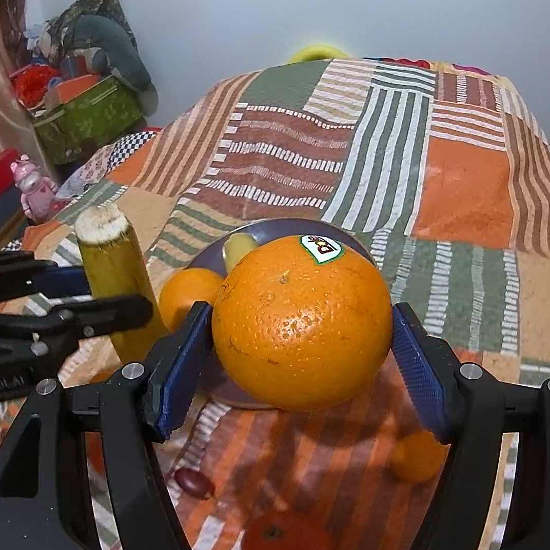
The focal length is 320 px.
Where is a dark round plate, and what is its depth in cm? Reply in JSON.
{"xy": [215, 382], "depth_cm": 21.3}
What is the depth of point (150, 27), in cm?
115.4
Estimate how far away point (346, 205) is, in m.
0.370
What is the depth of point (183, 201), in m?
0.396
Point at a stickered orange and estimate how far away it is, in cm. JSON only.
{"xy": [301, 321], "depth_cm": 8.7}
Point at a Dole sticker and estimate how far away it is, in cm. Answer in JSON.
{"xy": [323, 250], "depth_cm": 10.5}
